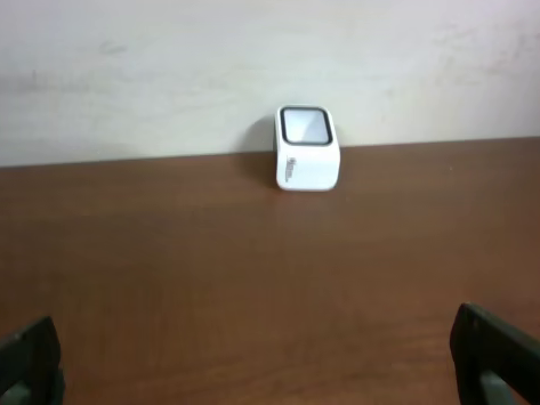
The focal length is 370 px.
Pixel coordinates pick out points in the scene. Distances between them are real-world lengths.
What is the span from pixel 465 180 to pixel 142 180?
511 millimetres

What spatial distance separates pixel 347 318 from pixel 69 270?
0.965 feet

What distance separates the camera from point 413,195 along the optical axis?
56.7 cm

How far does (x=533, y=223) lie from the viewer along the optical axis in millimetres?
529

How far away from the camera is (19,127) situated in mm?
532

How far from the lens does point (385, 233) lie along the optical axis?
0.483 metres

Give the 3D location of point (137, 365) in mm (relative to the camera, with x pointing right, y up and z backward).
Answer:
(-111, -137, -302)

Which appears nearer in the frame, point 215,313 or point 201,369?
point 201,369

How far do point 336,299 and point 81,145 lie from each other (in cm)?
45.4

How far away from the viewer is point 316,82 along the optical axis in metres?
0.614

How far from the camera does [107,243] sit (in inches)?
16.75

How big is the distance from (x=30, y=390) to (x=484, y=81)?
2.629 ft

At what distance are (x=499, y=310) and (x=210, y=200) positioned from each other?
1.177ft

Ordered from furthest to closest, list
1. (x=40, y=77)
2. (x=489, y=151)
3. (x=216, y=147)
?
(x=489, y=151), (x=216, y=147), (x=40, y=77)

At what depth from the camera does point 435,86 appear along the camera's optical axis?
674 millimetres

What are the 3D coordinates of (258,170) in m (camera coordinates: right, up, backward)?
(-0.019, 0.051, -0.597)

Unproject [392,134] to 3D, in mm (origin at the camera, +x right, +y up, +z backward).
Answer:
(227, 128, -707)

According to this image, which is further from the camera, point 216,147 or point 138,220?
point 216,147

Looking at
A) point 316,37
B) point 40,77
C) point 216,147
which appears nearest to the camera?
point 40,77

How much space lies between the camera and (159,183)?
543 millimetres

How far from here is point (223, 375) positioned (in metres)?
0.303

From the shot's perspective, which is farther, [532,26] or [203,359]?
[532,26]

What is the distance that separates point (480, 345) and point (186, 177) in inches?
20.43
